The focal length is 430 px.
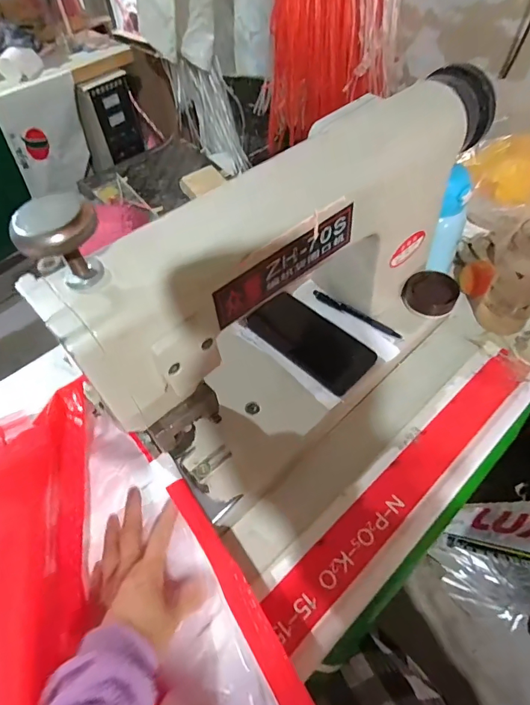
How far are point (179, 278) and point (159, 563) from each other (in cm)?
25.4

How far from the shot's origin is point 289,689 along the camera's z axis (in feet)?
1.07

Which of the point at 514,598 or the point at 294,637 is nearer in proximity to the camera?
the point at 294,637

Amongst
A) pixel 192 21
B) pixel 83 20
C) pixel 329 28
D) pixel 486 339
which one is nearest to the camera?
pixel 486 339

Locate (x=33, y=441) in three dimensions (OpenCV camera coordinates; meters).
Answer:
(-0.208, 0.080, 0.383)

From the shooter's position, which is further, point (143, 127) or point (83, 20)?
point (143, 127)

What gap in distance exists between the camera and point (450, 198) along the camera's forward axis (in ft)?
1.83

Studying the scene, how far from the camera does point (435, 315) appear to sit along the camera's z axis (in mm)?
556

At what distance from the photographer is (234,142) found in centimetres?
137.1

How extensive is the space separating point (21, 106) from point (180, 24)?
0.51 meters

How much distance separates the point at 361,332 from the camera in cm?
54.7

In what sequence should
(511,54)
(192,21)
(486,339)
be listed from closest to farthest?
1. (486,339)
2. (511,54)
3. (192,21)

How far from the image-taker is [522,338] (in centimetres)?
59.6

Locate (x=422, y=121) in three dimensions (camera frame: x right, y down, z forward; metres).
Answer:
(0.171, -0.252, 0.468)

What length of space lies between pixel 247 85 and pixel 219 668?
4.355ft

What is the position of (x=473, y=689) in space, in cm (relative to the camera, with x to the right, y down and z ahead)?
(43.2, 69.9, 88.4)

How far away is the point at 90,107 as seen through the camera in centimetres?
135.4

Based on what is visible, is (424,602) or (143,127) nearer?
(424,602)

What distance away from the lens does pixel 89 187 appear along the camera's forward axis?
1.42 metres

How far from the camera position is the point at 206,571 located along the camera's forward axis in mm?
403

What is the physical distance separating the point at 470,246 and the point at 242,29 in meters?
0.93

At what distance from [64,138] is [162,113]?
1.464ft

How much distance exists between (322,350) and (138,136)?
1.22 m
